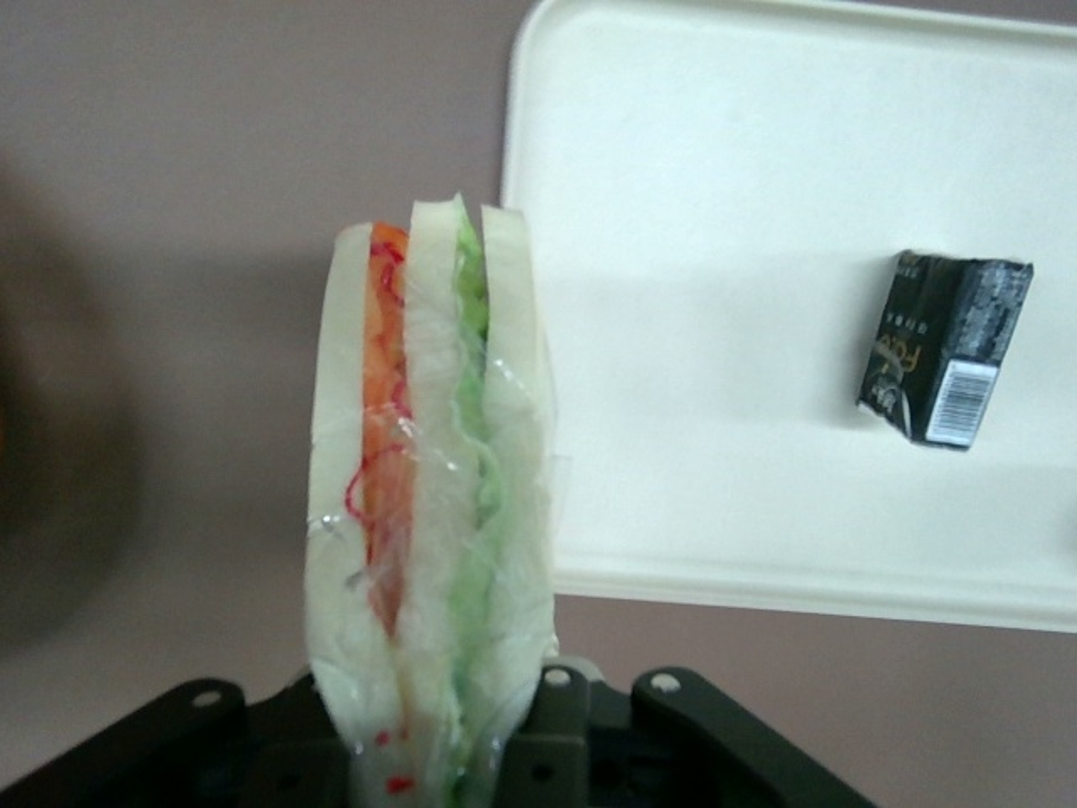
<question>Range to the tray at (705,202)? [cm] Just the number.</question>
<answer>28.5</answer>
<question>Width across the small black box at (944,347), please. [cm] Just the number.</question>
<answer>5.2</answer>
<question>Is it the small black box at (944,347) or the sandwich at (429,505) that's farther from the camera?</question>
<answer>small black box</answer>
